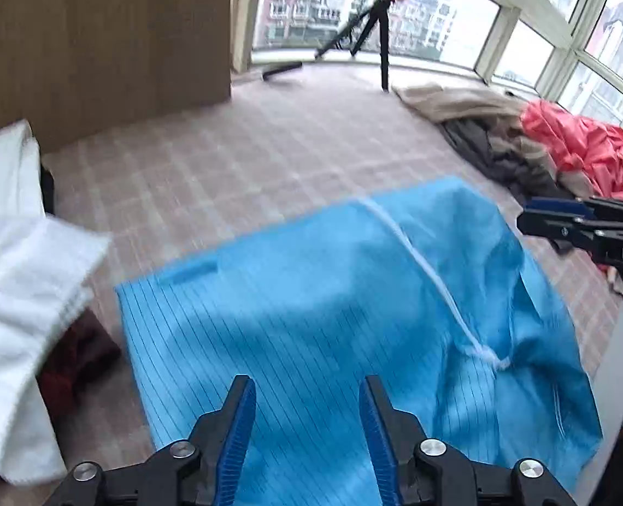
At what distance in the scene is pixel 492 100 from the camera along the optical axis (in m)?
0.450

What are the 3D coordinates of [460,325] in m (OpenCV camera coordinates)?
(0.100, 0.046, 0.207)

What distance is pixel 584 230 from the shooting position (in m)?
0.142

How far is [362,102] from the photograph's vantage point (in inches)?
19.16

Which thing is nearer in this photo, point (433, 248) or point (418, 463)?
point (418, 463)

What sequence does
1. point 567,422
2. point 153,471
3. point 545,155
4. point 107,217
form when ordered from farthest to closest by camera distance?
point 545,155 → point 107,217 → point 567,422 → point 153,471

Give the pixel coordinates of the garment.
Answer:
[341, 341]

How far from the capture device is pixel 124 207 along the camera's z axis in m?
0.284

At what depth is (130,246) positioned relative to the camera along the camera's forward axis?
0.837ft

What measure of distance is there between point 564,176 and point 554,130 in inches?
2.92

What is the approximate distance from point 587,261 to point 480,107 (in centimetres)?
28.4

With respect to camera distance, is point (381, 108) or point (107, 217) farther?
point (381, 108)

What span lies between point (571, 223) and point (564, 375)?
112 mm

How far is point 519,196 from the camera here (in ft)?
1.288

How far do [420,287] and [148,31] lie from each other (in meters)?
0.443

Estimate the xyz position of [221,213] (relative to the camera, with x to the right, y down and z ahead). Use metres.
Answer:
(-0.080, -0.037, 0.293)

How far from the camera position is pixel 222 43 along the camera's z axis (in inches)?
15.68

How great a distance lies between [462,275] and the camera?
22.7 centimetres
